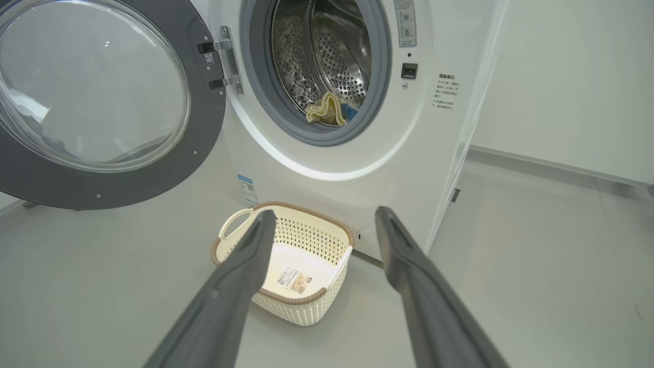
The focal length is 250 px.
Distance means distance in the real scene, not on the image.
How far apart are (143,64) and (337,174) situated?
0.418 metres

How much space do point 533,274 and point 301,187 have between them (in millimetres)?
618

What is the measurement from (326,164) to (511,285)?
1.736ft

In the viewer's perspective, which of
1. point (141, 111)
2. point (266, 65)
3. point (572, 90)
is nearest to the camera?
point (141, 111)

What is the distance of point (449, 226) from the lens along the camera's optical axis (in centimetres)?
76.1

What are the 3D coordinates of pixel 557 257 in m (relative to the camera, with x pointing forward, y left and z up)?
(0.654, -0.613, -0.198)

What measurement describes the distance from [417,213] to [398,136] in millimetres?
157

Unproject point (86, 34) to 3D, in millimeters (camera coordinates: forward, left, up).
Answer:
(366, 363, 225)

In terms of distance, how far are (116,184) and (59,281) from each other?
455mm

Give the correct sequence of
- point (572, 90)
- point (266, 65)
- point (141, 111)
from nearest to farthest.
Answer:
point (141, 111)
point (266, 65)
point (572, 90)

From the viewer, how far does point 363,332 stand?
52.6 cm

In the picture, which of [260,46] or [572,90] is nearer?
[260,46]

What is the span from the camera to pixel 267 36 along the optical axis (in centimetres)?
54.6

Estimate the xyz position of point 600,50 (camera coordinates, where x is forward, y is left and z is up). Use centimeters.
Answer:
(67.6, -77.7, 37.6)

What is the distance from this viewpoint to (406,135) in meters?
0.423

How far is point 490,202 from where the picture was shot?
2.774ft

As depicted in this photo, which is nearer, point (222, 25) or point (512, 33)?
point (222, 25)

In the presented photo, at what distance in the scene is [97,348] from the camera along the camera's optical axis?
0.518 metres

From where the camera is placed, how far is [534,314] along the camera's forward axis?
1.764 ft

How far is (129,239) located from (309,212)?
611 mm

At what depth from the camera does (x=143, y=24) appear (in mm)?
409

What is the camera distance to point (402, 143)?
1.416 feet

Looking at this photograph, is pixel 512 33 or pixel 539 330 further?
pixel 512 33
